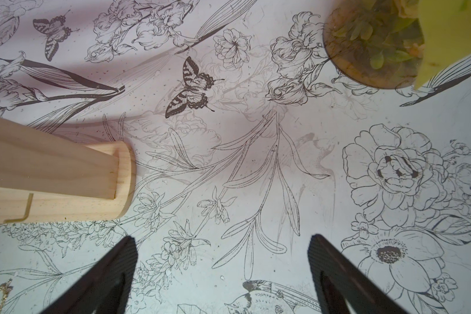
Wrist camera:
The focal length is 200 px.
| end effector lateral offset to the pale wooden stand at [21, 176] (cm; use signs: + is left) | 14 |
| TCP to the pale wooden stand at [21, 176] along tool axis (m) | 0.05 |
